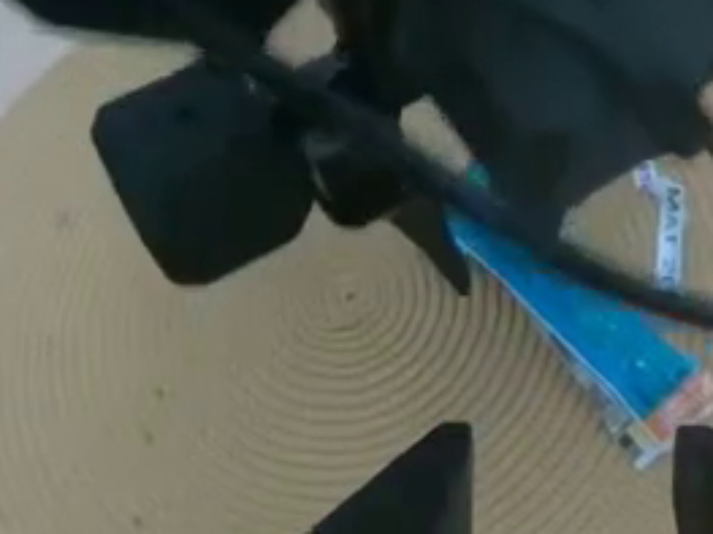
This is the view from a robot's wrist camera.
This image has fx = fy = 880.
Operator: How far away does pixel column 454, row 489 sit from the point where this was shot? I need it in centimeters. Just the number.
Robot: 8.6
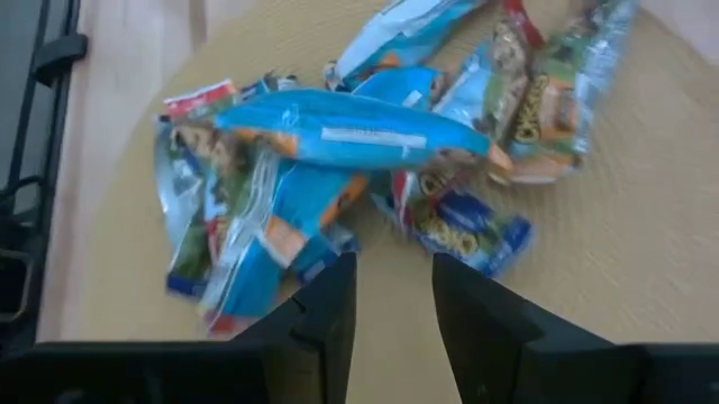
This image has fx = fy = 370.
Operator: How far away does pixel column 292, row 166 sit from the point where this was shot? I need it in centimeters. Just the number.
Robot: 17.2
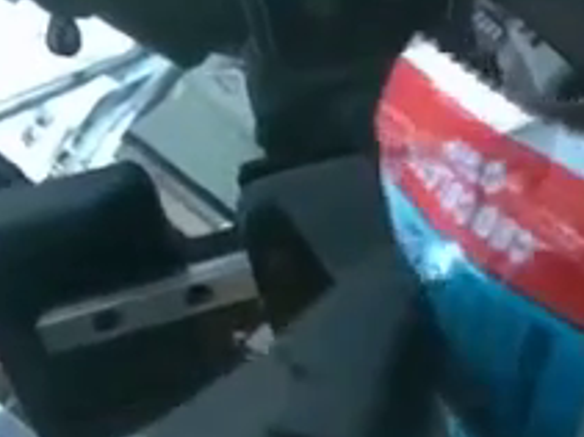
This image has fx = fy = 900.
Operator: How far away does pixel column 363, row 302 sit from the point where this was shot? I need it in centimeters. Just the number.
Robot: 8.6
